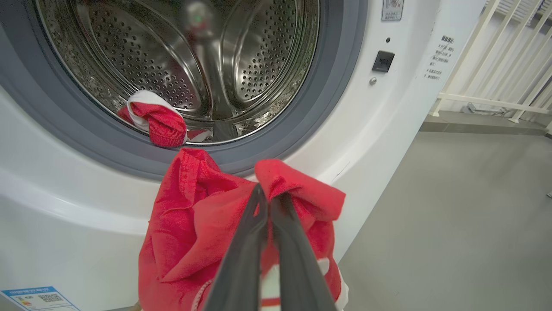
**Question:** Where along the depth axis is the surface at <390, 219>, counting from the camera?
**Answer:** 0.685 metres

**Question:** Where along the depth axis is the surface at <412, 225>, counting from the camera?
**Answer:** 0.679 metres

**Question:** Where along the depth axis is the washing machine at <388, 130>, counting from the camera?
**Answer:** 0.277 metres

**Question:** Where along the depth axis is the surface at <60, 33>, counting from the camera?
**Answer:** 0.339 metres

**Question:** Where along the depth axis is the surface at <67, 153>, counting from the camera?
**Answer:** 0.201 metres

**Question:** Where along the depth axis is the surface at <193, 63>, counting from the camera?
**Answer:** 0.484 metres

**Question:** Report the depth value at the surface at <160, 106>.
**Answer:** 0.264 metres

